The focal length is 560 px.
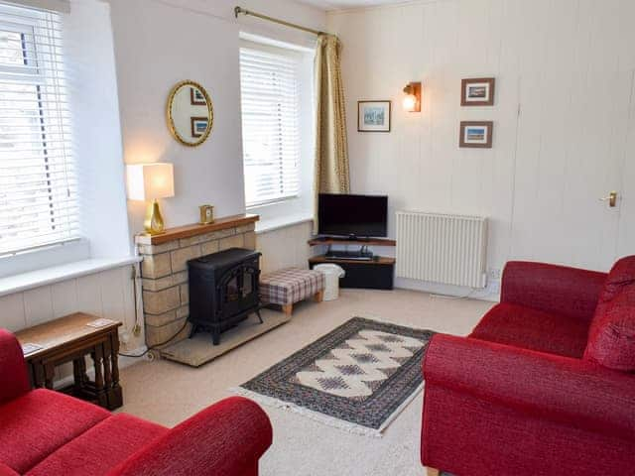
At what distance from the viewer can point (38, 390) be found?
2303mm

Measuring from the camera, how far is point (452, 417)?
224 centimetres

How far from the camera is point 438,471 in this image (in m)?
2.37

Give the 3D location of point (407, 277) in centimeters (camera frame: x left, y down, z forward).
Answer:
(-84, 36, 517)

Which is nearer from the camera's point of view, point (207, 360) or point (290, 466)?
point (290, 466)

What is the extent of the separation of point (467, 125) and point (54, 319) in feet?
11.6

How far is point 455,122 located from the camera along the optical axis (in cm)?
484

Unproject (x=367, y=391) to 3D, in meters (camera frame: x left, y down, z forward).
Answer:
(-0.29, 0.88, 3.21)

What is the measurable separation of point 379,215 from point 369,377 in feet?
7.00

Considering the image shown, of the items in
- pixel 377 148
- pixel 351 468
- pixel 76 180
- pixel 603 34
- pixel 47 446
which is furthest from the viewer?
pixel 377 148

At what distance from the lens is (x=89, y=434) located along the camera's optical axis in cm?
200

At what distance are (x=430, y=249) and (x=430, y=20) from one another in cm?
200

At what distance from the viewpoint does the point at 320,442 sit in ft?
8.87

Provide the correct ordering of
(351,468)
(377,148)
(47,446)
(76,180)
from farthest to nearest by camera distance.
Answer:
(377,148) → (76,180) → (351,468) → (47,446)

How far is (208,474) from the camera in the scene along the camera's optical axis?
1.58 meters

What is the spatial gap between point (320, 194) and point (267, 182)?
52cm

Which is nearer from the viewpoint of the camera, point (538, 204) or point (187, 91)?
point (187, 91)

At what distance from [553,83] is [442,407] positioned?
3.17 m

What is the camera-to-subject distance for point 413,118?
5.04m

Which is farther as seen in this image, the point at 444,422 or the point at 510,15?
the point at 510,15

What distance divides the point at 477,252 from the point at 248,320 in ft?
6.71

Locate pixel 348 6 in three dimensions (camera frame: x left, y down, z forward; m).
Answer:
(-0.29, -2.11, 5.07)

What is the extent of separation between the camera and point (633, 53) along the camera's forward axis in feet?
13.4
